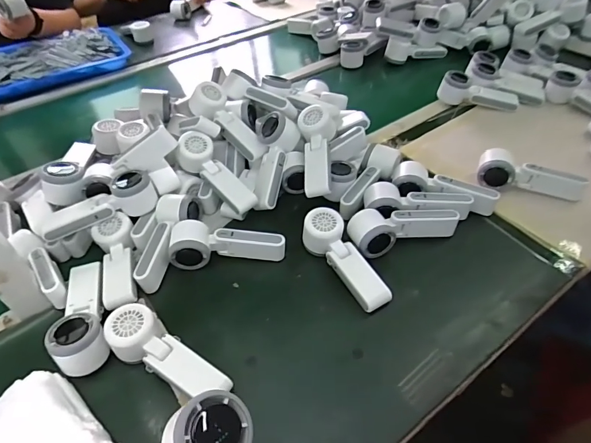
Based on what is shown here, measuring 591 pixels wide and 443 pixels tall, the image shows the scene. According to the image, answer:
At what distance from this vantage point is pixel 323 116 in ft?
2.20

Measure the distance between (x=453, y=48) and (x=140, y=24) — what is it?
0.93 meters

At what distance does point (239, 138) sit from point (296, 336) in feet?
1.15

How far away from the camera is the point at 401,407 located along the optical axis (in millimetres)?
456

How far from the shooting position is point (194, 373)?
463 millimetres

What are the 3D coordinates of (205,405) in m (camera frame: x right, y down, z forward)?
(-0.068, 0.138, 0.303)

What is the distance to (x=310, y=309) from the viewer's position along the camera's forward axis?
0.55 m

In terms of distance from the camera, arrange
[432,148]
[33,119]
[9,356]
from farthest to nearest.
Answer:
[33,119], [432,148], [9,356]

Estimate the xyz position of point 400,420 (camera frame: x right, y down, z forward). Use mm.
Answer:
(116, 219, 446)

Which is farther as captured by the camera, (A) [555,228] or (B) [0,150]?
(B) [0,150]

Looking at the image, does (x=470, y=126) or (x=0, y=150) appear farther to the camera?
(x=0, y=150)

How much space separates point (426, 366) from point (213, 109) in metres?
0.52

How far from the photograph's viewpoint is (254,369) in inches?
19.28

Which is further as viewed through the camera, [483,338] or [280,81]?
[280,81]

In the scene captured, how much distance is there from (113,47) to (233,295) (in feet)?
3.09

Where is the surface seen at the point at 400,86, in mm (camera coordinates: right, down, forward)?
(289, -372, 1114)

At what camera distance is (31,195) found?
671 millimetres

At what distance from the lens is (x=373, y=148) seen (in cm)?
70.9

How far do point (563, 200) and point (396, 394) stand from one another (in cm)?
48.4

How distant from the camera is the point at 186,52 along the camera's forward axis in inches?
48.68

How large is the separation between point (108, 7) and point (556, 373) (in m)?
1.76

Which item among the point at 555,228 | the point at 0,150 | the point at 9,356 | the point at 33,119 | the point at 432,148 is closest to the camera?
the point at 9,356

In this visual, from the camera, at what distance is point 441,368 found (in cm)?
47.7
